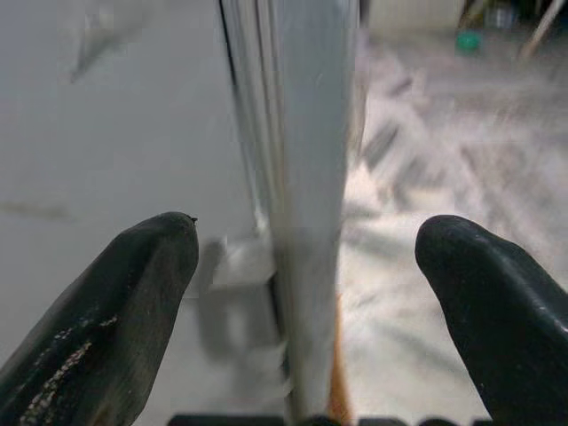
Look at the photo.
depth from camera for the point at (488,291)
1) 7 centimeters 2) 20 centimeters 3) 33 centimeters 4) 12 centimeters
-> 1)
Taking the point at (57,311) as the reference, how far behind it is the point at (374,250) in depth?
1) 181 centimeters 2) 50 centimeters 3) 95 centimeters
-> 3)
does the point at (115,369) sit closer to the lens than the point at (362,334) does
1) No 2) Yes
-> 2)
